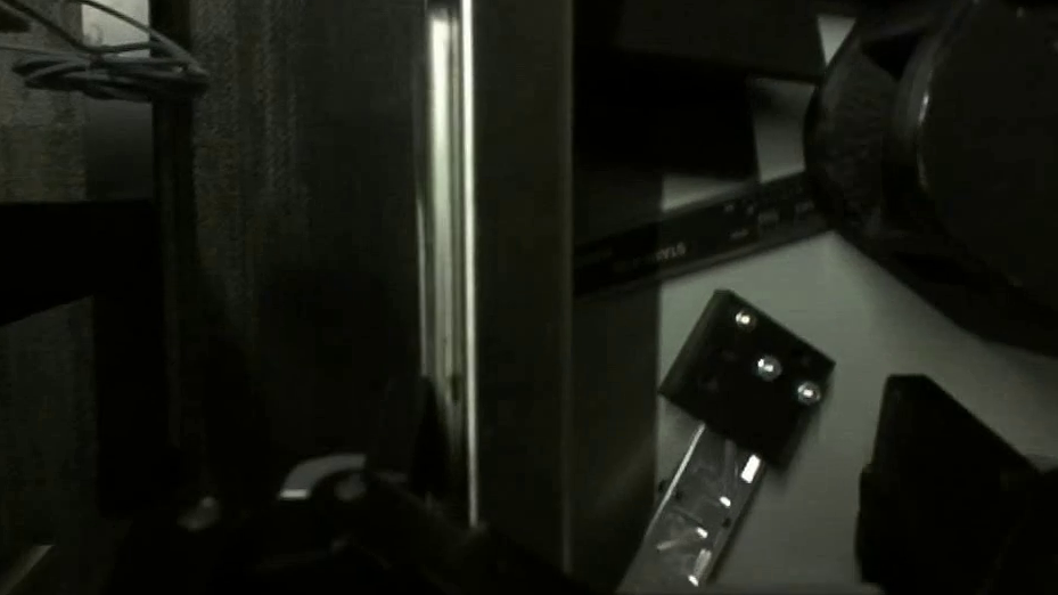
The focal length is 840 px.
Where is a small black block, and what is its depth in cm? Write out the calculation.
Pixel: (748, 376)
Endpoints: (687, 338), (809, 414)
Apparent span = sqrt((809 - 687)^2 + (414 - 338)^2) = 144 px
Actual span: about 3.8 cm
Depth = focal length * actual span / apparent span = 840 * 3.8 / 144 = 22.2 cm
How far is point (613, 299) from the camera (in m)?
0.205
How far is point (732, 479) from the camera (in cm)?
21.1
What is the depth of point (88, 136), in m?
0.930
